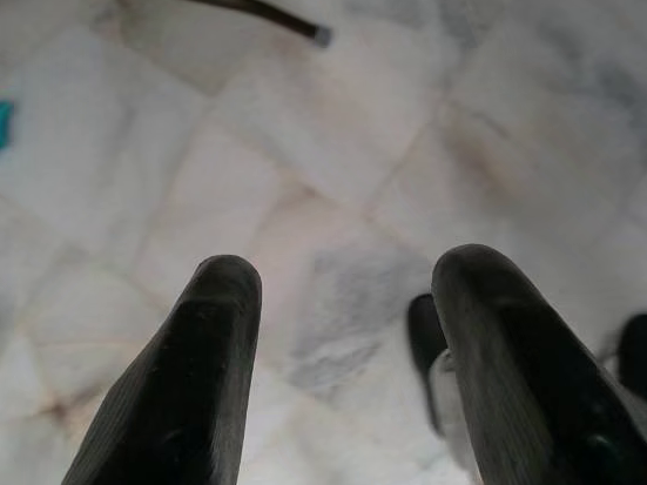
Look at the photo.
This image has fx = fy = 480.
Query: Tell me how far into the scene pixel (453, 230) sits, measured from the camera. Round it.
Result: ~64 centimeters.
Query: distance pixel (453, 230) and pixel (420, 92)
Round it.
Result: ~20 centimeters.
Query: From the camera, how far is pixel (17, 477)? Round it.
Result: ~68 centimeters.
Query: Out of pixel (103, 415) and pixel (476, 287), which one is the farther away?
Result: Pixel (476, 287).
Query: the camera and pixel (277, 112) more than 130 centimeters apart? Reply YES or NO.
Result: NO.
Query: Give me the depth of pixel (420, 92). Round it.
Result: ~66 centimeters.
